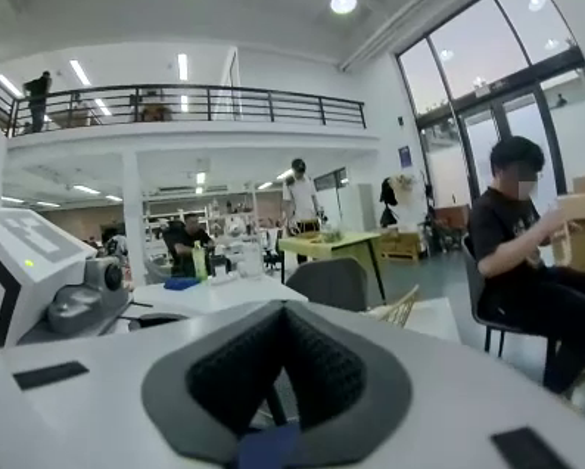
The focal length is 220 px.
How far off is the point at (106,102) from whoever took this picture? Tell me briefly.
Depth: 2.78m.
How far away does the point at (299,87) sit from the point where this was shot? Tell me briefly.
Approximately 4.24m.
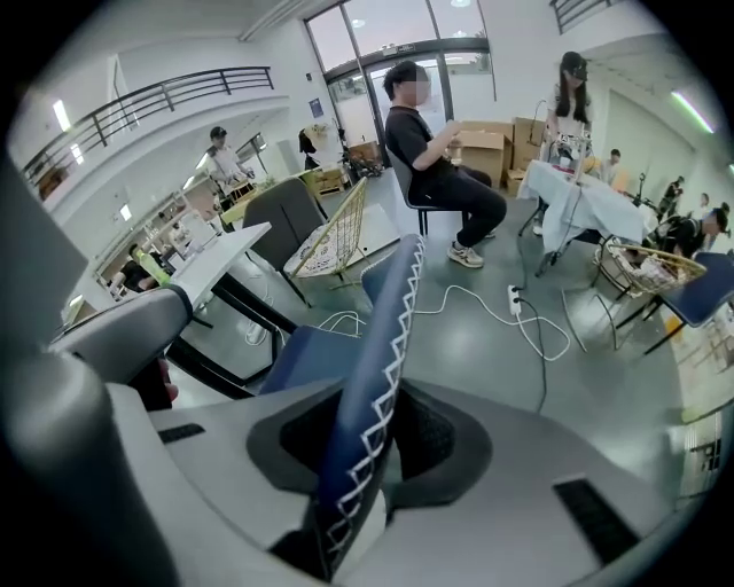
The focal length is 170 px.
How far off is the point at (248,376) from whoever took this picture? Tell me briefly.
Depth: 0.91m.
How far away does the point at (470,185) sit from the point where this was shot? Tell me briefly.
Approximately 0.76m.
